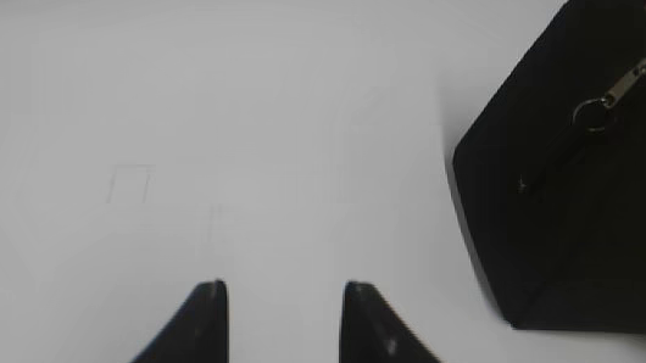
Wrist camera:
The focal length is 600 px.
- If you covered the half of the photo that does show the part of the bag at pixel (574,227), which half would stay visible, right or left?
= left
- To hold on to the part of the bag at pixel (574,227) with a single half-width crop, which side should I cut away, right or left?
= left
